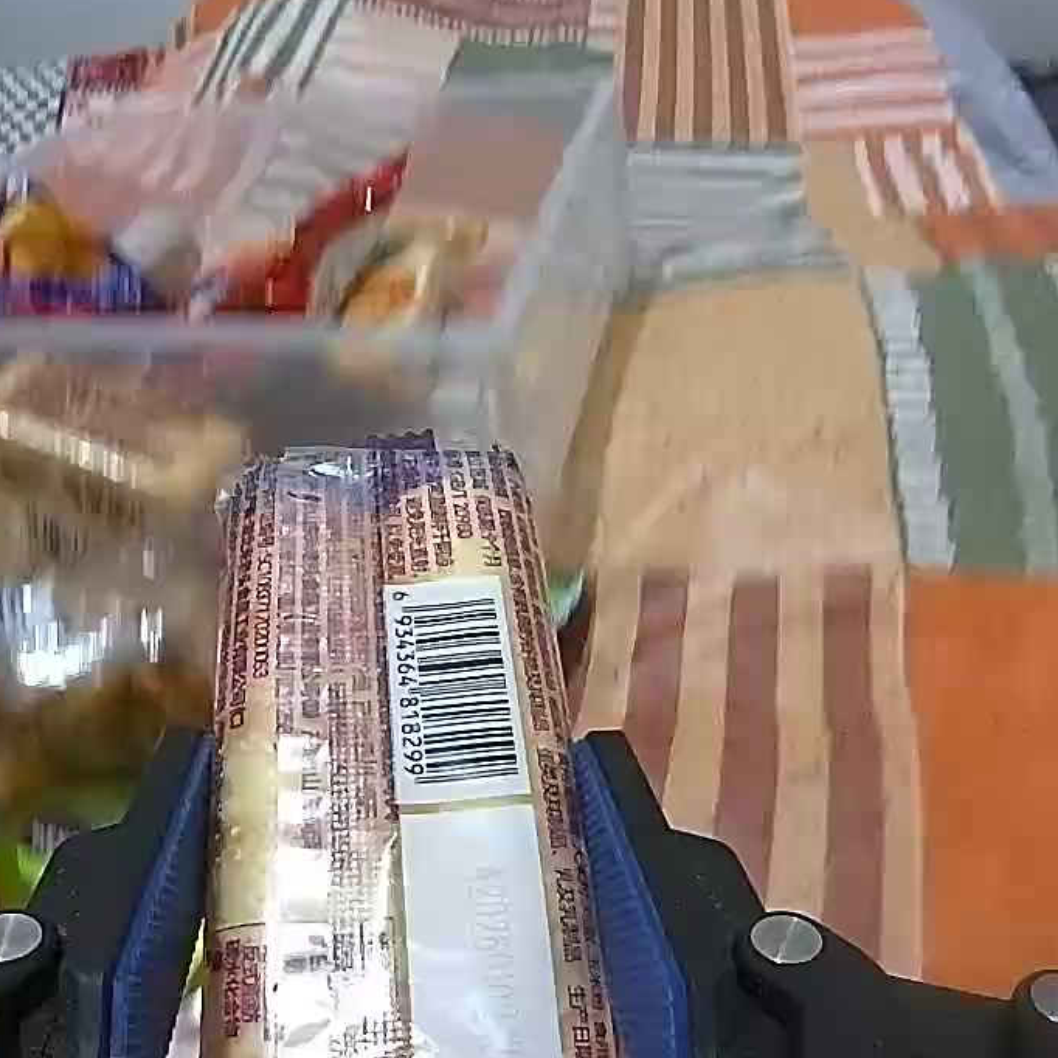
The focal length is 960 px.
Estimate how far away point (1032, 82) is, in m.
1.168
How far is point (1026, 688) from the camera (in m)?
0.189
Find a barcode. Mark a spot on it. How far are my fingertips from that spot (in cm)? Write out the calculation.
Where the fingertips would meet: at (395, 790), depth ≈ 12.9 cm
Barcode: at (453, 697), depth ≈ 10.9 cm
Forward = object depth - fingertip depth = 10.9 - 12.9 = -2.0 cm
Right of the fingertips ≈ 0.7 cm
Down from the fingertips ≈ -1.7 cm
Distance = sqrt(forward^2 + right^2 + down^2) = sqrt((-2.0)^2 + 0.7^2 + (-1.7)^2) = 2.7 cm
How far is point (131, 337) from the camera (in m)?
0.232
